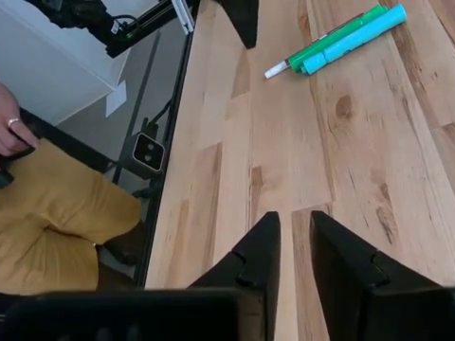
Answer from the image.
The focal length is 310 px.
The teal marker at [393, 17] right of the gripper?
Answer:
Yes.
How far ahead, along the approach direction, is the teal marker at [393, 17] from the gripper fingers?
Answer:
Approximately 0.264 m.
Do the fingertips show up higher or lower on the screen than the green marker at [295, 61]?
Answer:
Lower.
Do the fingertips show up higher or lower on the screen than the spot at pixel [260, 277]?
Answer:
Higher.
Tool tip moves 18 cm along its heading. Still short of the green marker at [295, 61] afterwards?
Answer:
Yes.
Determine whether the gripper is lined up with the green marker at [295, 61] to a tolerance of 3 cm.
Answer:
No.
